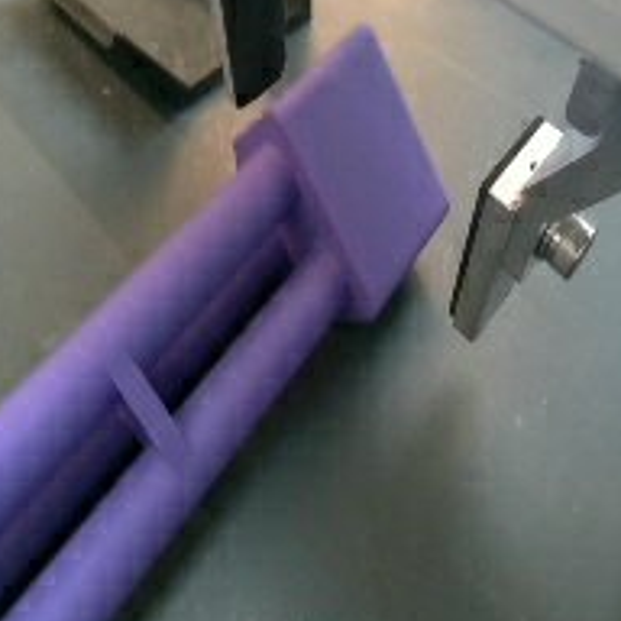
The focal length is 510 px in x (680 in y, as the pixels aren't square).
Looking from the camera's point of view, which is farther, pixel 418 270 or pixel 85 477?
pixel 418 270

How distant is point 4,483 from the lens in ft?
0.331

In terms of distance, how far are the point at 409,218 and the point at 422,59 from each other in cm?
11.3

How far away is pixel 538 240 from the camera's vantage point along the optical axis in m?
0.110

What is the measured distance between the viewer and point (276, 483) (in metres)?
0.141

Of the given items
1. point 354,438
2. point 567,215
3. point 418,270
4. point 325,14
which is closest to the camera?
point 567,215

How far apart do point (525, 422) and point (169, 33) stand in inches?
7.72

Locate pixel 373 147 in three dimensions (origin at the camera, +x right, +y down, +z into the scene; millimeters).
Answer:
(18, -35, 142)

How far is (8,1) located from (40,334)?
0.174 metres

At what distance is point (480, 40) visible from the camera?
0.242m

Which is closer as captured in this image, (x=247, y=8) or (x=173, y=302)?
(x=173, y=302)

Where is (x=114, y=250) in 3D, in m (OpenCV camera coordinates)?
(-0.069, -0.016, 0.180)

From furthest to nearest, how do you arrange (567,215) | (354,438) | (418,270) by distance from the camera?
(418,270) → (354,438) → (567,215)

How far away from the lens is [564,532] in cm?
13.3

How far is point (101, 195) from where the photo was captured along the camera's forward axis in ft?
0.633

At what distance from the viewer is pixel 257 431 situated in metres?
0.148

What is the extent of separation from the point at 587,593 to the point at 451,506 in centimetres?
3.6

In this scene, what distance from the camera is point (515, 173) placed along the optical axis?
11.0cm

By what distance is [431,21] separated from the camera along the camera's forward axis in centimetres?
25.0

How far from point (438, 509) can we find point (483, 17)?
0.201 meters

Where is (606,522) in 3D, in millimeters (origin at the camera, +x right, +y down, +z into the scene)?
(80, 43, 134)

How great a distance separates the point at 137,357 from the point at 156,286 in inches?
0.50

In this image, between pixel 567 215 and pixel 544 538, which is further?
pixel 544 538
